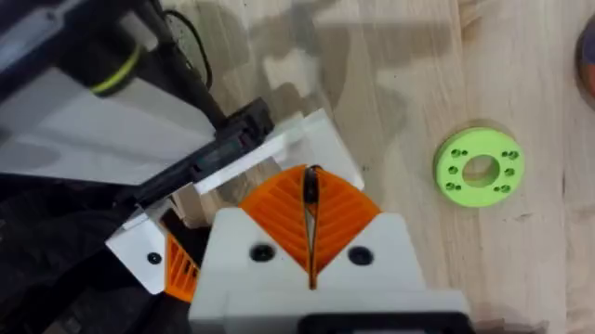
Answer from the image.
which of the surface at column 100, row 210 and the small dark screw at pixel column 311, row 188 does the camera see from farther away
A: the surface at column 100, row 210
B: the small dark screw at pixel column 311, row 188
A

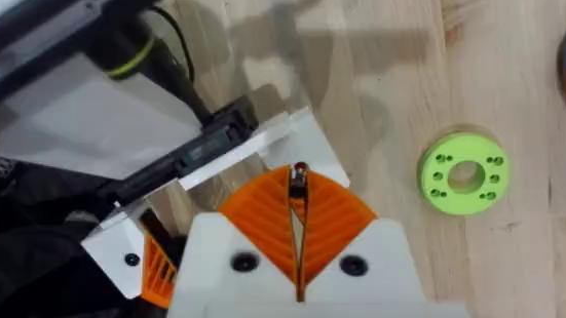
which of the surface at column 502, row 42 and the surface at column 29, row 213 does the camera see from farther away
A: the surface at column 29, row 213
B: the surface at column 502, row 42
A

